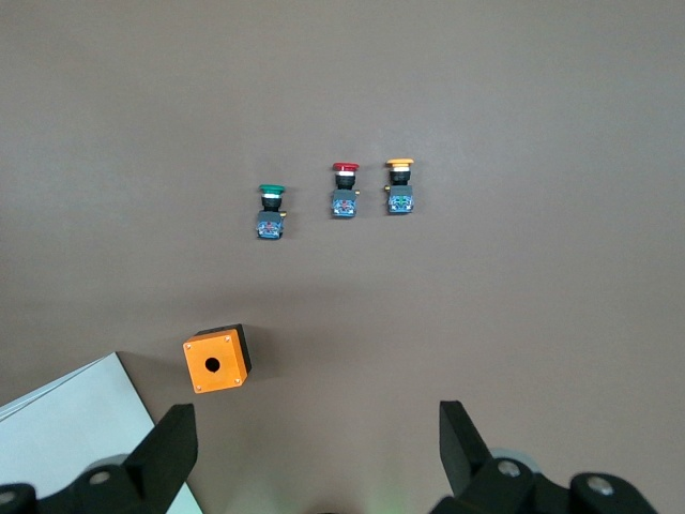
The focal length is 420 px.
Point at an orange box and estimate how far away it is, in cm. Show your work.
Position in the image: (217, 358)
Edge pixels: (188, 366), (248, 352)
Size in pixels = sqrt((248 - 188)^2 + (366 - 352)^2) = 62 px
True size: about 8.8 cm
Depth = focal length * true size / size in pixels = 420 * 8.8 / 62 = 59.6 cm
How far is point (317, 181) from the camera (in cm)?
62.9
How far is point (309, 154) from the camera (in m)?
0.624
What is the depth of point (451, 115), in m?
0.613
